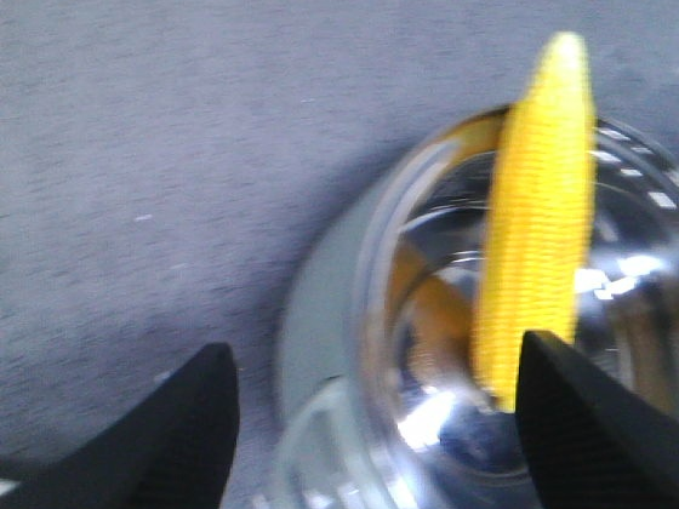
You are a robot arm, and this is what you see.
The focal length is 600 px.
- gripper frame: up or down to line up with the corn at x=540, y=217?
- down
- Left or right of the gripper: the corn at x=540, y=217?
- right
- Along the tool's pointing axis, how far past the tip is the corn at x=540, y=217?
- 15.3 cm
